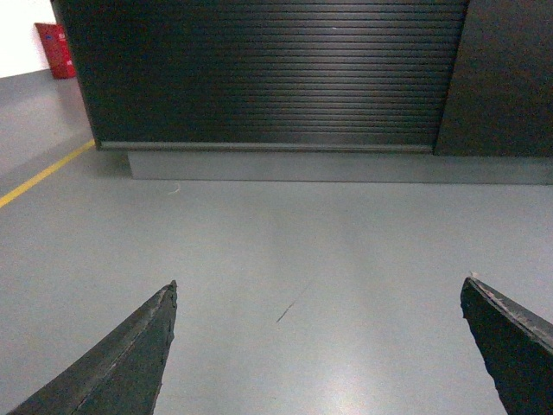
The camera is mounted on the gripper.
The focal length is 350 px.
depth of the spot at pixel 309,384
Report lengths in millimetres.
699 mm
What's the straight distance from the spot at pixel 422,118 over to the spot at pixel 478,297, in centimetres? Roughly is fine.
133 cm
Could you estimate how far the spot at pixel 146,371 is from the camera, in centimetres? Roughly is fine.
8 cm
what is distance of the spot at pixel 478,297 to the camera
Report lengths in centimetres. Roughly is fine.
9 cm
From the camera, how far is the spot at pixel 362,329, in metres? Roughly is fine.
0.82 m
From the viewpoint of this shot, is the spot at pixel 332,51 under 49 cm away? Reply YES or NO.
NO
